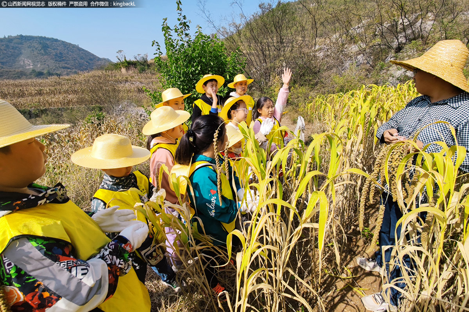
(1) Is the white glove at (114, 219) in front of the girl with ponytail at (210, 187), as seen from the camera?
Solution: Yes.
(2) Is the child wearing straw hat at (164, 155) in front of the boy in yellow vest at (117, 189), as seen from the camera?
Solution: No.
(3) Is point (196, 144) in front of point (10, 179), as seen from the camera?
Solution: No.
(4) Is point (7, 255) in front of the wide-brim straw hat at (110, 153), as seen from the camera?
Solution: Yes.
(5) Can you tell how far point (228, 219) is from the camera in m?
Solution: Somewhere near 1.50 metres.
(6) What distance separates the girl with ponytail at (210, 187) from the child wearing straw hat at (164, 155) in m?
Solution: approx 0.55 metres
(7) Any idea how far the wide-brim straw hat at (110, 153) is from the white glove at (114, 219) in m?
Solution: 0.43 metres or so.
